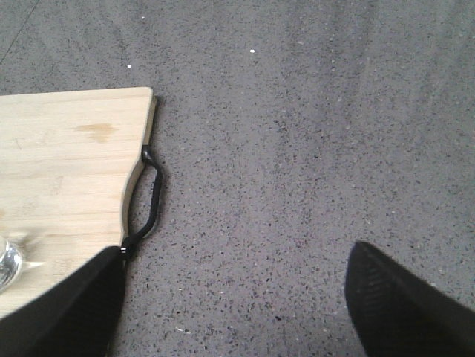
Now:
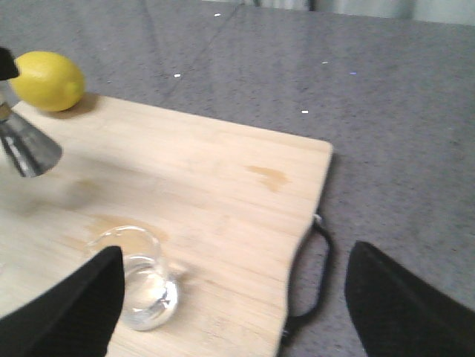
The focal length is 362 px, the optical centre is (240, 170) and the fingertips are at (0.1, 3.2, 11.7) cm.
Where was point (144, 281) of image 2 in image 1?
out of view
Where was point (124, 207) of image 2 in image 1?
out of view
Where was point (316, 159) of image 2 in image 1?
[138, 104]
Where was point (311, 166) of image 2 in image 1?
[134, 111]
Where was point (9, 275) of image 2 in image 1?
out of view
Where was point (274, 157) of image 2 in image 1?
[100, 112]
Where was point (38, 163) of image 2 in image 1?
out of view
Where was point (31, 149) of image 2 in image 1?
out of view
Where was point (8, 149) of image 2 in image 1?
out of view
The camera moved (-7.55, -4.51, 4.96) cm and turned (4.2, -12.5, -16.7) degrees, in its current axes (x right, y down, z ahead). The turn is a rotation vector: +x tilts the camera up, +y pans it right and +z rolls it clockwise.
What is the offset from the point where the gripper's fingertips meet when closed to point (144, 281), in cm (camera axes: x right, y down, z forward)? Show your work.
Same point in image 1: out of view, so can't triangulate
Depth by eye ≈ 27.3 cm
Right of the camera ≈ -7.1 cm
Down from the camera ≈ 8.3 cm
Offset = (right, down, depth) - fingertips = (-7.1, 8.3, 27.3) - (0.1, 3.2, 11.7) = (-7.2, 5.1, 15.6) cm
Between the fingers? no
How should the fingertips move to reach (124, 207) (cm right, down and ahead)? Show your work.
Same point in image 1: out of view, so can't triangulate
Depth by eye ≈ 32.7 cm
Right of the camera = (x - centre x) × depth / focal length = (124 - 240) × 32.7 / 362 = -10.5 cm
Down from the camera = (y - centre y) × depth / focal length = (207 - 170) × 32.7 / 362 = 3.3 cm
Offset = (right, down, depth) - fingertips = (-10.5, 3.3, 32.7) - (0.1, 3.2, 11.7) = (-10.6, 0.1, 21.0) cm
Between the fingers? no
